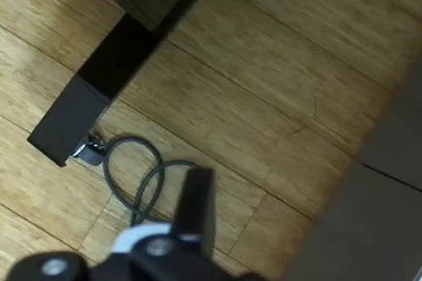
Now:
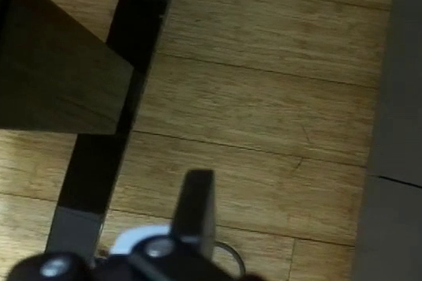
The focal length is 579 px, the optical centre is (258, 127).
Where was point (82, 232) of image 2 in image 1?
[87, 106]
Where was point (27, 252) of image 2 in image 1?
[33, 106]
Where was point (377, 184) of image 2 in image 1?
[357, 172]
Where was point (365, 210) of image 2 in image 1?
[337, 191]
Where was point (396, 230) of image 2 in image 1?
[355, 210]
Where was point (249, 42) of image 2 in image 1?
[300, 6]
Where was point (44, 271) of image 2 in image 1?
on the gripper
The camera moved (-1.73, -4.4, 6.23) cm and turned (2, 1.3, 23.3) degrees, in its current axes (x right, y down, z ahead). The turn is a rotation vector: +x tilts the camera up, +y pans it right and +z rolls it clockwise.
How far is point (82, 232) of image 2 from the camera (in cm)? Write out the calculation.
Match in image 1: (87, 106)
Lens distortion: small
With the camera's turn undone = (87, 106) rotated by (-2, -1.3, -23.3) degrees = (82, 198)
Disparity in y = 198 - 232 = -34 px
Pixels from centre = 198 - 127 = 71 px
Depth = (focal length * move down - pixels from centre * move ahead) / disparity = (579 * (-4.4) - 71 * 6.23) / (-34) = (-2547.6 - 442.33) / (-34) = -2989.93 / (-34) = 87.9 cm
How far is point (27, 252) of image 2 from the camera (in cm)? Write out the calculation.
Match in image 1: (33, 106)
Lens distortion: small
With the camera's turn undone = (33, 106) rotated by (-2, -1.3, -23.3) degrees = (32, 220)
Disparity in y = 220 - 252 = -32 px
Pixels from centre = 220 - 127 = 93 px
Depth = (focal length * move down - pixels from centre * move ahead) / disparity = (579 * (-4.4) - 93 * 6.23) / (-32) = (-2547.6 - 579.39) / (-32) = -3126.99 / (-32) = 97.7 cm
